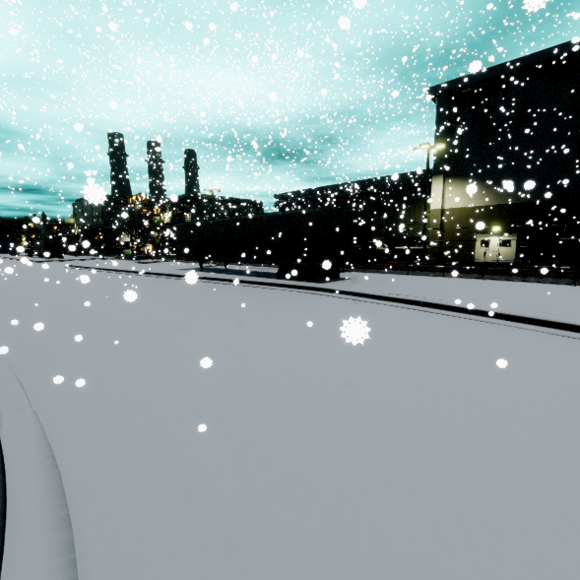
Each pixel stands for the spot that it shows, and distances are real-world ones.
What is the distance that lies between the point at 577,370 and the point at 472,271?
14308 millimetres

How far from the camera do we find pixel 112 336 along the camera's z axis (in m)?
8.07

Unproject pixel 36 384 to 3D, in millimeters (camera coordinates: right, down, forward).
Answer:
(-4284, 1608, 5252)

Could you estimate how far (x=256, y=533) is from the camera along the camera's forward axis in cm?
245

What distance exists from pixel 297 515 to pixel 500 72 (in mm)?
34166

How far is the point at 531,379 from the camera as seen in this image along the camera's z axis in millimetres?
5116

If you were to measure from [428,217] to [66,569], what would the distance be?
1413 inches

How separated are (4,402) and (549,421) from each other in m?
7.41

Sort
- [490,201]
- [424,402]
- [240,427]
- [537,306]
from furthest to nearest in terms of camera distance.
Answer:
[490,201] → [537,306] → [424,402] → [240,427]

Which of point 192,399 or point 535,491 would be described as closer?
point 535,491

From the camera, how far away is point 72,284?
771 inches

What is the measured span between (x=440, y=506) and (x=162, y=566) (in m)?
2.26

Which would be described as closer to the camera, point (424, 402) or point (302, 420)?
point (302, 420)

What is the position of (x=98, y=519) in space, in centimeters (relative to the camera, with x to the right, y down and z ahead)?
(-161, 194, 260)

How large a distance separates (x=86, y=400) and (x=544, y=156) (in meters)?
33.0

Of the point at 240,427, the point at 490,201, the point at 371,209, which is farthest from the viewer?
the point at 371,209

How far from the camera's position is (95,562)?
222 centimetres

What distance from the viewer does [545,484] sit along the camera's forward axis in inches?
115

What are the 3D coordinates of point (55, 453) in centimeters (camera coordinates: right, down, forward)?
(-261, 183, 344)

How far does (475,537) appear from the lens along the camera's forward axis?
94.4 inches

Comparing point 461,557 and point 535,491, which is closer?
point 461,557

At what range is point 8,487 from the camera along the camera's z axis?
2853 millimetres

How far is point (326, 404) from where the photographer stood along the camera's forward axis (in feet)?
14.6
